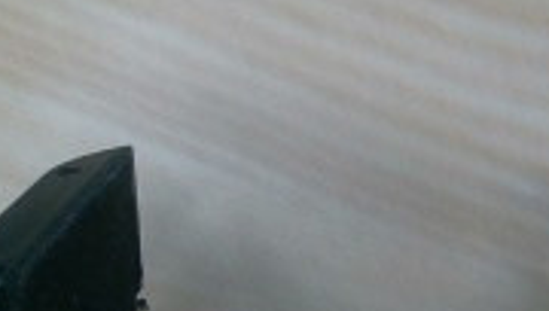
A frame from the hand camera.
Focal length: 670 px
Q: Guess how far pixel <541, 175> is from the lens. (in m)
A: 0.123 metres
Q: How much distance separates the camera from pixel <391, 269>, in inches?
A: 4.6 inches
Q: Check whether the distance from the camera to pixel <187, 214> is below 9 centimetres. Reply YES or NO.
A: NO
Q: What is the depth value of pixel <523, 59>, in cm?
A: 13.7 centimetres
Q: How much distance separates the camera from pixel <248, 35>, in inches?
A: 5.6 inches
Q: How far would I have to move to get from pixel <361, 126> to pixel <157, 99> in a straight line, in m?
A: 0.042 metres
